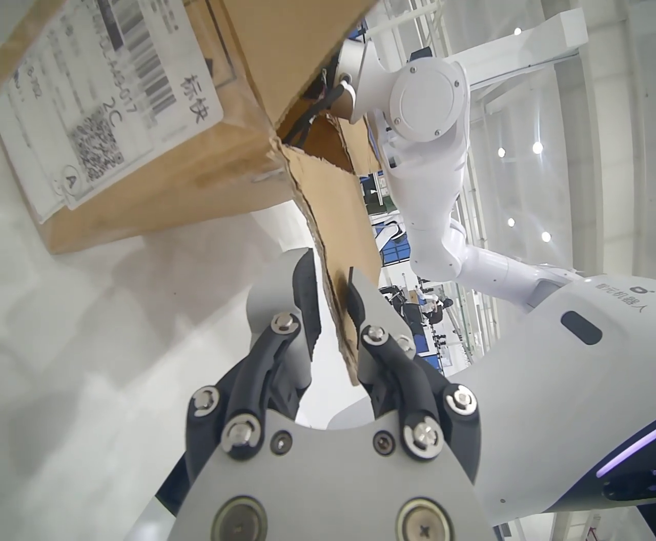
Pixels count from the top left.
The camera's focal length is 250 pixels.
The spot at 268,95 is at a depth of 8.3 centimeters.
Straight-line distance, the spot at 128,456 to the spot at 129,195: 17.1 centimeters.
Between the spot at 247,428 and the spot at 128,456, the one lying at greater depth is the spot at 128,456.
